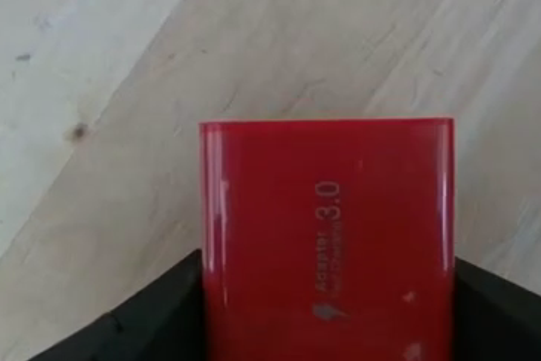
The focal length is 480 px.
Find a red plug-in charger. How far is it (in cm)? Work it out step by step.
Location: (329, 192)
Opposite edges: (203, 275), (450, 271)
Apparent size = sqrt((450 - 203)^2 + (275 - 271)^2) = 247 px
Actual size: about 4.3 cm
Distance from the camera = focal length * actual size / apparent size = 480 * 4.3 / 247 = 8.4 cm
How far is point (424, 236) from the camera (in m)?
0.08
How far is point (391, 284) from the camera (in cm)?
8.4
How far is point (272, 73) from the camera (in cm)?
10.0
